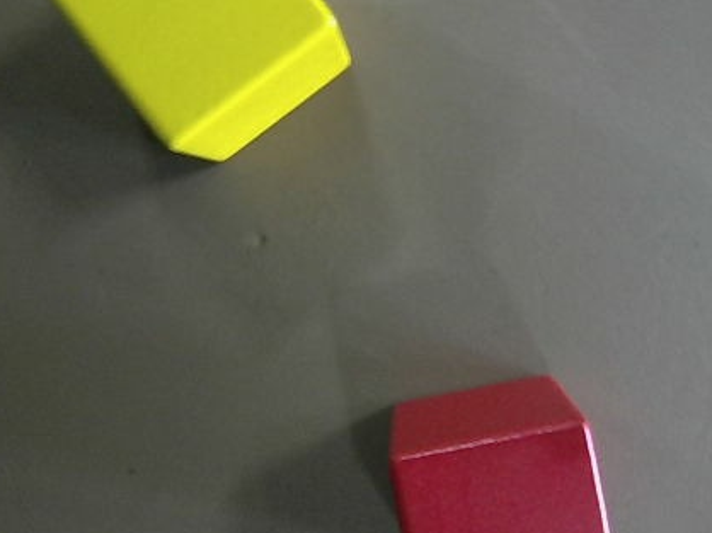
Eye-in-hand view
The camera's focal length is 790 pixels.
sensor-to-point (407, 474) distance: 18.9 centimeters
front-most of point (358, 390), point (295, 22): point (295, 22)
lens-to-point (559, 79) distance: 22.7 centimeters
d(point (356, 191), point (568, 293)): 6.9 centimeters
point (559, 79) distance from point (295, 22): 8.7 centimeters
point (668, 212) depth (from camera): 22.8 centimeters
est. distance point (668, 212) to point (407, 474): 11.0 centimeters
